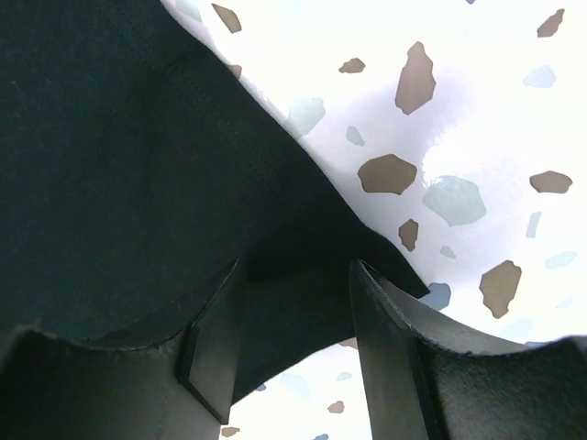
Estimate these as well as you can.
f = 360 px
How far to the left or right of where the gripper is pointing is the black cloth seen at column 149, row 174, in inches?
2.5 to the left
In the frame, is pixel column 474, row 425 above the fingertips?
no
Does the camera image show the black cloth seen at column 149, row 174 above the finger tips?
yes
